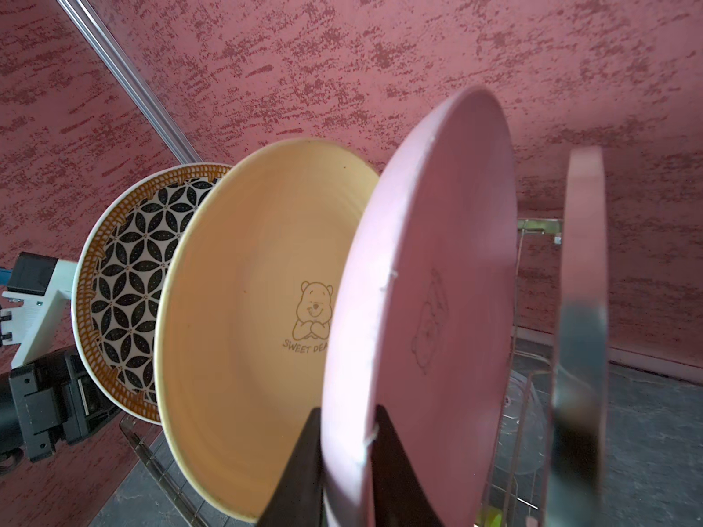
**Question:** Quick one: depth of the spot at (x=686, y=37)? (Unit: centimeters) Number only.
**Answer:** 21.2

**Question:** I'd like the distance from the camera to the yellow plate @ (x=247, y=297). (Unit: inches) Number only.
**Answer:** 5.9

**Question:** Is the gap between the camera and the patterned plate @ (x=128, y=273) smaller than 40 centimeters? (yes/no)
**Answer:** yes

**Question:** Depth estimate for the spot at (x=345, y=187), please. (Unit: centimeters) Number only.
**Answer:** 16.9

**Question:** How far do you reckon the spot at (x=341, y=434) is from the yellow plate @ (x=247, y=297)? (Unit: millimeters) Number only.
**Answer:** 97

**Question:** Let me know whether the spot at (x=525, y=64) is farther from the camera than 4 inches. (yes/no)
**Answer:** yes

